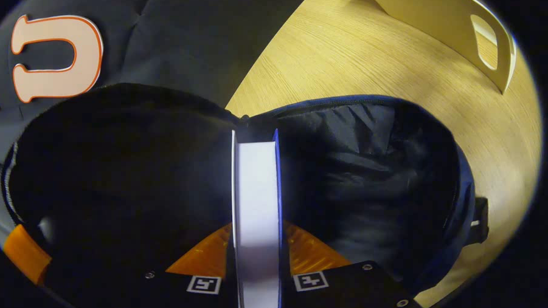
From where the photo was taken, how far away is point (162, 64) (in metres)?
0.342

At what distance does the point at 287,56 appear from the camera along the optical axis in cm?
36.1

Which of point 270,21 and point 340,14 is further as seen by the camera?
point 270,21

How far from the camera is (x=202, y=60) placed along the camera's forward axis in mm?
382

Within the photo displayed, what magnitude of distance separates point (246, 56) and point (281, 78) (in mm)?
144

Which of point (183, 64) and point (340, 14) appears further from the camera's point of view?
point (183, 64)

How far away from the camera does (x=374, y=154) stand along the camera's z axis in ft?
0.670

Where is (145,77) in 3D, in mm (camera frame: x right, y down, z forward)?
(-302, -205, 350)

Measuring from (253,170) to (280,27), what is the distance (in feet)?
1.483

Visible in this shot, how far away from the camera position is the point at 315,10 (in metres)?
0.296

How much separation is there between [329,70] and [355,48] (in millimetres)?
63

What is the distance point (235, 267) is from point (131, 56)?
1.514ft

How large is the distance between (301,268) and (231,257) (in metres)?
0.040

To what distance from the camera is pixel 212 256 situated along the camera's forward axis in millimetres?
95

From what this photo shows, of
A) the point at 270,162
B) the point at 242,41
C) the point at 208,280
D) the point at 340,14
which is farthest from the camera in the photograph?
the point at 242,41

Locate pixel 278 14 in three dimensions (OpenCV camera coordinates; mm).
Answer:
(24, -373, 347)

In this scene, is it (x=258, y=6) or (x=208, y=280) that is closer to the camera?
(x=208, y=280)

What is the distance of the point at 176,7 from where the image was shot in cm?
23.2

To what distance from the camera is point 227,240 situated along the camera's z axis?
4.60 inches

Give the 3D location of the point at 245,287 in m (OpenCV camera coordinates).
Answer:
(-0.015, 0.106, 0.104)

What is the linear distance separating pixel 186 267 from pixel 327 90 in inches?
12.09

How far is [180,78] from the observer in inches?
15.88

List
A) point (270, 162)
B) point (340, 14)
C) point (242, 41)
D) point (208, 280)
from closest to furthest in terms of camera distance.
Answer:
point (208, 280) < point (270, 162) < point (340, 14) < point (242, 41)
